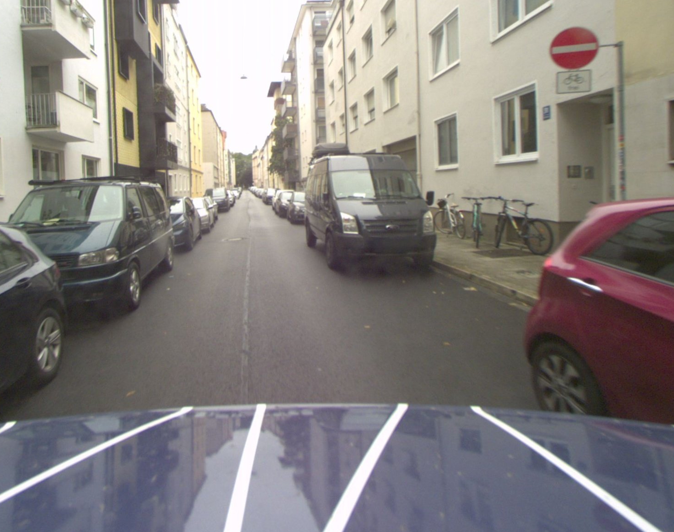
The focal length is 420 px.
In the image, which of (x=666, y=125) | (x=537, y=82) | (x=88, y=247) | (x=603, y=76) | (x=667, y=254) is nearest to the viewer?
(x=667, y=254)

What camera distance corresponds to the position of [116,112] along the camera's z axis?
16055 mm

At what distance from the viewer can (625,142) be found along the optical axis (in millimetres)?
6337

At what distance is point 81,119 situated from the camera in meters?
10.5

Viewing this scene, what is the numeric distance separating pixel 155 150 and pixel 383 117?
11755 millimetres

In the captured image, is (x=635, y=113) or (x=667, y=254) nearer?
(x=667, y=254)

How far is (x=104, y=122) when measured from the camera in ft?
47.7

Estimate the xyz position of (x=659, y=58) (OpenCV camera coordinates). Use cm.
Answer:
(400, -266, 574)

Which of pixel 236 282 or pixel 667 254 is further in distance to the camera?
pixel 236 282

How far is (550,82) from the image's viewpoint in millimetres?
7954

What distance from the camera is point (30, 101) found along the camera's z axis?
10.8 meters

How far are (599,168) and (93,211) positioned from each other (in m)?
9.71

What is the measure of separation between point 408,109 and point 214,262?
9.12 metres

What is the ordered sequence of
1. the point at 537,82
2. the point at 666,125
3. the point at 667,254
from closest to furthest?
the point at 667,254
the point at 666,125
the point at 537,82

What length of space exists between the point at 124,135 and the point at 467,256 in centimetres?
1552

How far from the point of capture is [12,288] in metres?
2.95

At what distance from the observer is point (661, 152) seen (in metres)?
5.95

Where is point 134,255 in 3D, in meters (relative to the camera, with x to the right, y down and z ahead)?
(-2.93, -0.12, 5.69)

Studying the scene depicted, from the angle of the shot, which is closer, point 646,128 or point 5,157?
point 646,128

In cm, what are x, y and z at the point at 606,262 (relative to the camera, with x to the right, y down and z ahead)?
(147, -5, 269)

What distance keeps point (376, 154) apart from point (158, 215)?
13.4 meters

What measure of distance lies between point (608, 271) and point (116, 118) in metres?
18.5

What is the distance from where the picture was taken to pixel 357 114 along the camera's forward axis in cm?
2259
